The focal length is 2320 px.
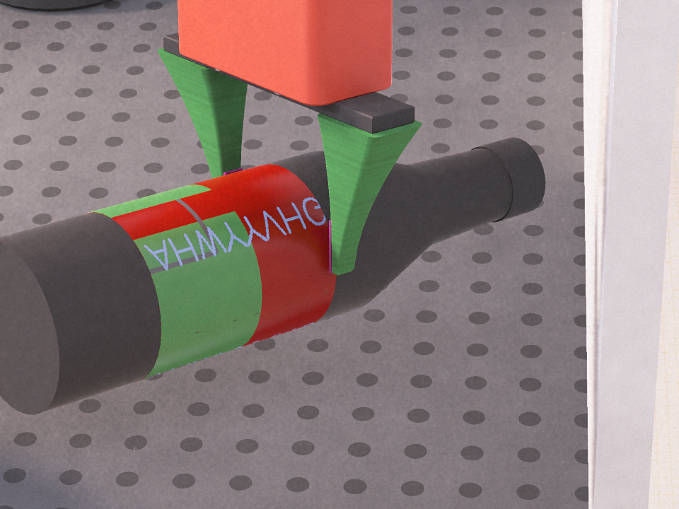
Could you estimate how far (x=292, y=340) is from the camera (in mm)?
1003

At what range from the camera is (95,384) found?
2.513ft

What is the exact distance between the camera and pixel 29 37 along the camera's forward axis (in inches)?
48.31

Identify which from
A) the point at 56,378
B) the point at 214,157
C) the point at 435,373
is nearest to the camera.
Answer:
the point at 56,378

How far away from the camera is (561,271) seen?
1040 mm

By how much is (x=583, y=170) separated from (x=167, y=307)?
383 mm

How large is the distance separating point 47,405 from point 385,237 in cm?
14.1

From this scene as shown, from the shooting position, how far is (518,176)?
0.884 metres

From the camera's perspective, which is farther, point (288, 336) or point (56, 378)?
point (288, 336)

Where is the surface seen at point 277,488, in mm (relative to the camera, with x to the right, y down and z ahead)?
(-25, 93, 923)

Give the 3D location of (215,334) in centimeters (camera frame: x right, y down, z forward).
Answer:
(-4.2, 2.7, 78.9)

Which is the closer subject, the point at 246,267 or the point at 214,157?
the point at 246,267

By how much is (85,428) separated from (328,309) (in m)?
0.175

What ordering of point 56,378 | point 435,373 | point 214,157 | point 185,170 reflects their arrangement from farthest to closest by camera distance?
1. point 185,170
2. point 435,373
3. point 214,157
4. point 56,378

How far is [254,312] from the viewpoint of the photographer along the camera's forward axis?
796 millimetres

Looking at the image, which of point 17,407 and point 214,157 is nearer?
point 17,407

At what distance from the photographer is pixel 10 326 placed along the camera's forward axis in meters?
0.768

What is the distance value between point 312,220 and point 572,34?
439 mm

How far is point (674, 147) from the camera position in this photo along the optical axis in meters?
2.600

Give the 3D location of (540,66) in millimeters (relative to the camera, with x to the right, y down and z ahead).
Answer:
(103, -96, 1188)

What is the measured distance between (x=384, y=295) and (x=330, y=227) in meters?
0.227

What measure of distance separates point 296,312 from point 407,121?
0.084 m

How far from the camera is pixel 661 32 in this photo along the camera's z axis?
0.737 m
